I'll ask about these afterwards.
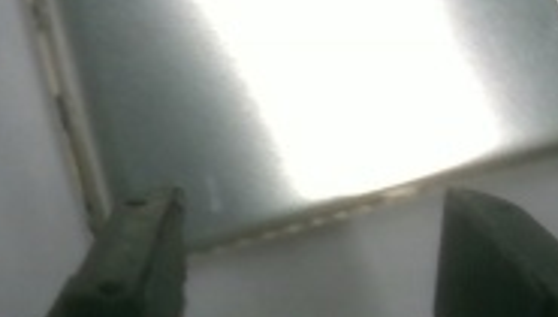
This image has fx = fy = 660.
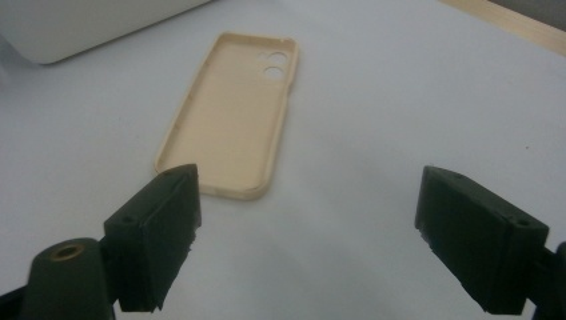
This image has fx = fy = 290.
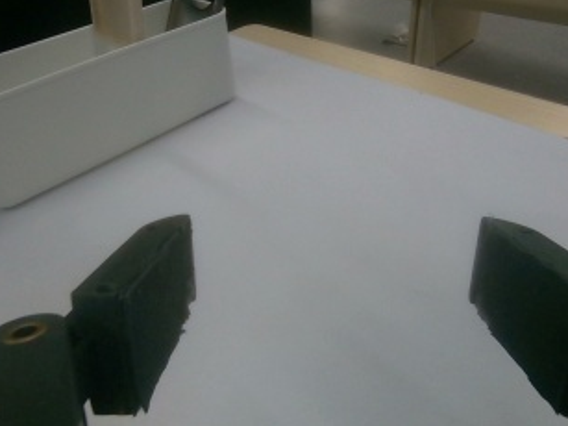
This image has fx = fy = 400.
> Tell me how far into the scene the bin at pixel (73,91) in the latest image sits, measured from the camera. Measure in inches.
13.3 inches
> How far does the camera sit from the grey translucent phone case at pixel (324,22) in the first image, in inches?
5.4 inches
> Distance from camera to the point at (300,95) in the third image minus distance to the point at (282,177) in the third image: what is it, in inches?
4.1 inches
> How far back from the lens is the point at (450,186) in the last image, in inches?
12.5 inches
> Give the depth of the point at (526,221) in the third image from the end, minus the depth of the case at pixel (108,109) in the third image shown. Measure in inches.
-10.9 inches
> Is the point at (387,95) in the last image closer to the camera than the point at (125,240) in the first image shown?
no
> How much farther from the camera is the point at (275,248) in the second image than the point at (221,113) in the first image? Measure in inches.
1.8 inches
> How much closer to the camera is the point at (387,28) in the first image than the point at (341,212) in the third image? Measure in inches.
6.7 inches
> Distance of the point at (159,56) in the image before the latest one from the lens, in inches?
10.8 inches
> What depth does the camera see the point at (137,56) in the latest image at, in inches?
14.2 inches
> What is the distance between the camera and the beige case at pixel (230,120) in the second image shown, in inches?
9.1 inches
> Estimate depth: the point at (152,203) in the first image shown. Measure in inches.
3.7 inches
